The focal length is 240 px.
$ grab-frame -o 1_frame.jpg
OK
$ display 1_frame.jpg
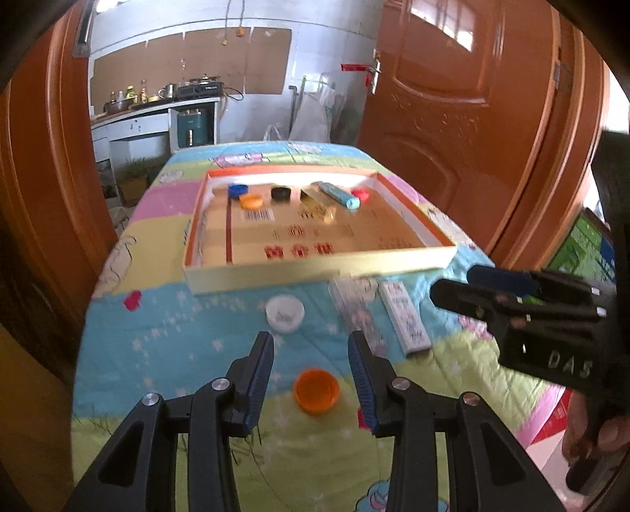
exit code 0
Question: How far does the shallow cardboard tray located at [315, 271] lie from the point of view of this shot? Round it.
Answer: Maybe 0.22 meters.

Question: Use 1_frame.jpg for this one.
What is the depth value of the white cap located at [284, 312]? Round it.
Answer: It's about 0.19 meters away.

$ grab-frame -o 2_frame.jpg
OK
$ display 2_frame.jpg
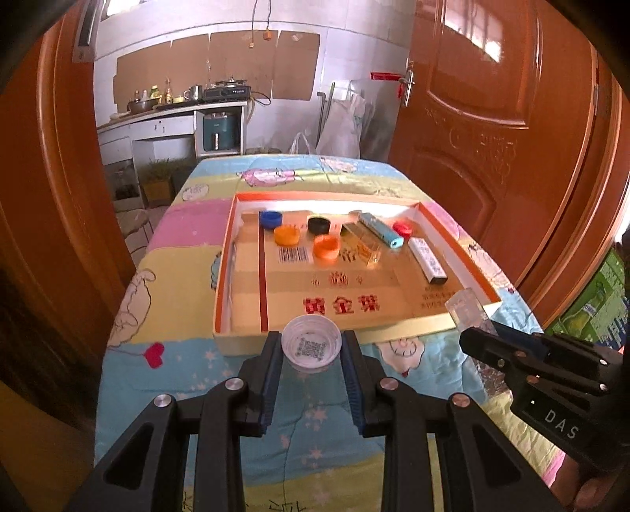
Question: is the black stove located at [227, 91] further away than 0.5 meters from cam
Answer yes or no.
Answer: yes

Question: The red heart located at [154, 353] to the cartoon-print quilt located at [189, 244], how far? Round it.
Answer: Around 0.15 meters.

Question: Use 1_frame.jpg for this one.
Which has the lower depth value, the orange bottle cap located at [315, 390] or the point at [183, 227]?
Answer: The orange bottle cap located at [315, 390], I think.

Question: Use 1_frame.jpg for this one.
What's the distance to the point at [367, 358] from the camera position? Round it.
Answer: Close to 0.09 meters.

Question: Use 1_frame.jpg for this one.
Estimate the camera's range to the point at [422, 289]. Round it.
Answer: Looks like 0.24 meters.

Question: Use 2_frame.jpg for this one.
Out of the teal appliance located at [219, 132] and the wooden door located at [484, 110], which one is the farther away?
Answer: the teal appliance

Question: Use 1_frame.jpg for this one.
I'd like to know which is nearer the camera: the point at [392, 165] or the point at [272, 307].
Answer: I'd say the point at [272, 307].

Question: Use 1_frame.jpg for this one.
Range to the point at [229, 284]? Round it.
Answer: Maybe 0.20 meters.

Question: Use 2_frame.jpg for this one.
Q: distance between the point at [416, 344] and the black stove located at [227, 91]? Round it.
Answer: Approximately 1.64 meters.

